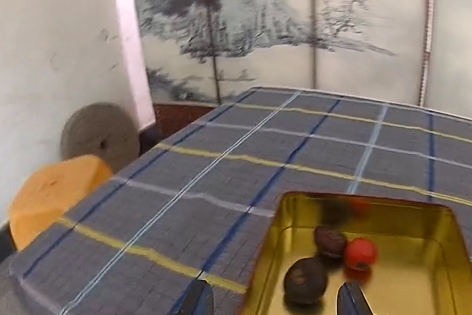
To pick up the dark wrinkled fruit @ (305, 281), how wide is it across? (in cm)

about 3.7 cm

Work out how far the red tomato @ (360, 252) is from the camera's viewpoint. (in cm)

about 28.7 cm

